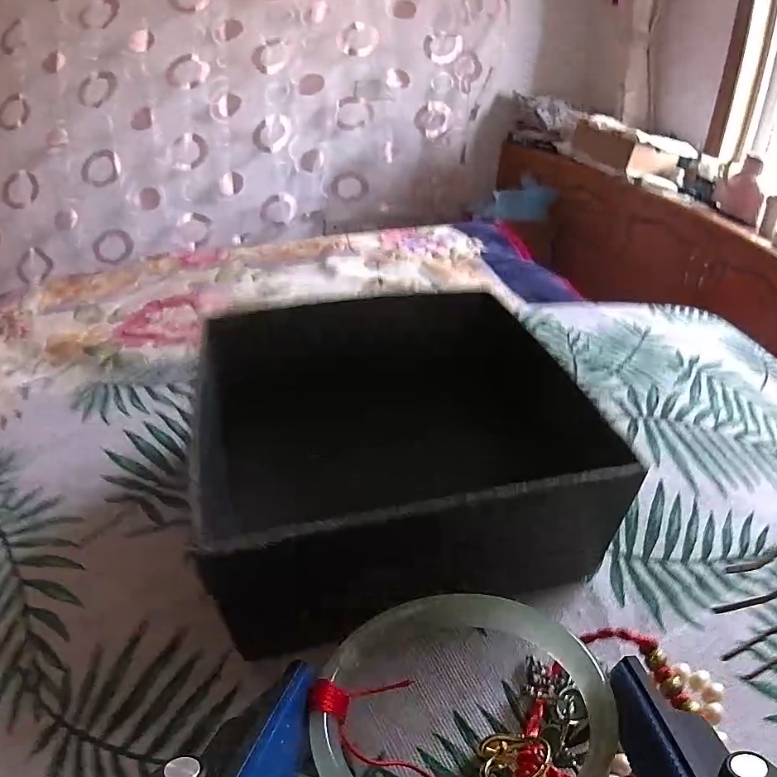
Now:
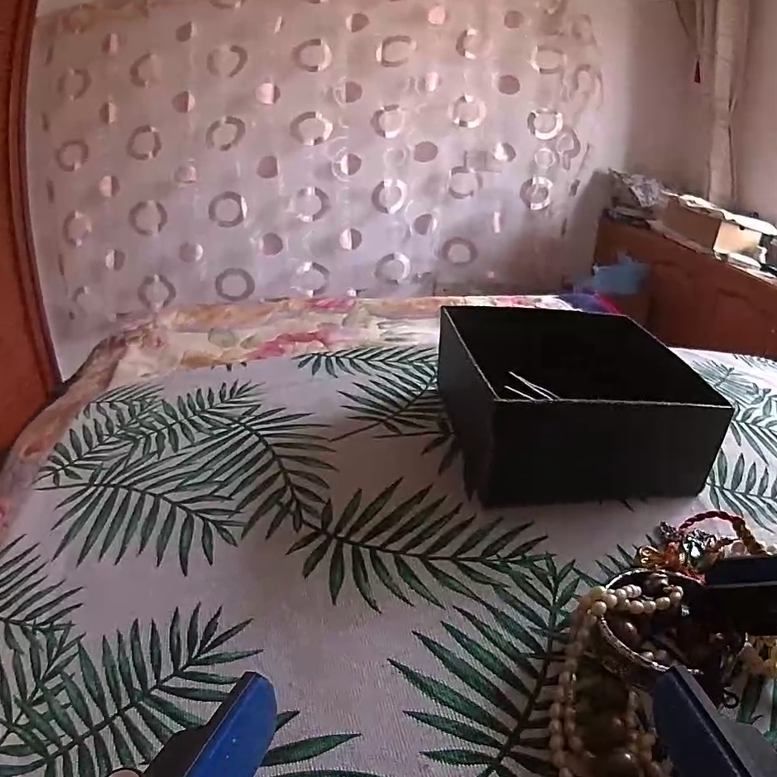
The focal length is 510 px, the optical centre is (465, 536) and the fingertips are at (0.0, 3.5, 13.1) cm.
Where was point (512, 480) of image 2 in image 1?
[279, 635]
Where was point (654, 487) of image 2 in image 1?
[520, 587]
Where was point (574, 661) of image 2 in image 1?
out of view
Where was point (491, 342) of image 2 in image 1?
[283, 380]
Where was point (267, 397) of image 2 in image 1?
[27, 471]
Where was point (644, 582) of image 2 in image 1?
out of view
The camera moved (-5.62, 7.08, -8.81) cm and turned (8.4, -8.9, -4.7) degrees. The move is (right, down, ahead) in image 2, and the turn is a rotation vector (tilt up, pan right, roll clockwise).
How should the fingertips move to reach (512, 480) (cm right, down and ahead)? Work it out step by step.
Same point in image 1: (279, 635)
Lens distortion: small
Corrected for the turn = (279, 635) rotated by (-8.4, 8.9, 4.7) degrees = (349, 697)
Disparity in y = 697 - 480 = 217 px
Pixels from centre = 697 - 536 = 161 px
Depth = (focal length * move down - pixels from centre * move ahead) / disparity = (510 * 7.08 - 161 * (-8.81)) / 217 = (3610.8 - (-1418.41)) / 217 = 5029.21 / 217 = 23.2 cm
Right of the camera = (x - centre x) * depth / focal length = (512 - 465) * 23.2 / 510 = 2.1 cm
Down from the camera = (y - centre y) * depth / focal length = (480 - 536) * 23.2 / 510 = -2.5 cm
Offset = (right, down, depth) - fingertips = (2.1, -2.5, 23.2) - (0.0, 3.5, 13.1) = (2.1, -6.0, 10.1) cm
Between the fingers? no
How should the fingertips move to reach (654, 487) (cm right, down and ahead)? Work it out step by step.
Same point in image 1: (520, 587)
Lens distortion: small
Corrected for the turn = (520, 587) rotated by (-8.4, 8.9, 4.7) degrees = (597, 675)
Disparity in y = 675 - 487 = 188 px
Pixels from centre = 675 - 536 = 139 px
Depth = (focal length * move down - pixels from centre * move ahead) / disparity = (510 * 7.08 - 139 * (-8.81)) / 188 = (3610.8 - (-1224.59)) / 188 = 4835.39 / 188 = 25.7 cm
Right of the camera ≈ 10.0 cm
Down from the camera ≈ -2.6 cm
Offset = (right, down, depth) - fingertips = (10.0, -2.6, 25.7) - (0.0, 3.5, 13.1) = (10.0, -6.1, 12.6) cm
Between the fingers? no
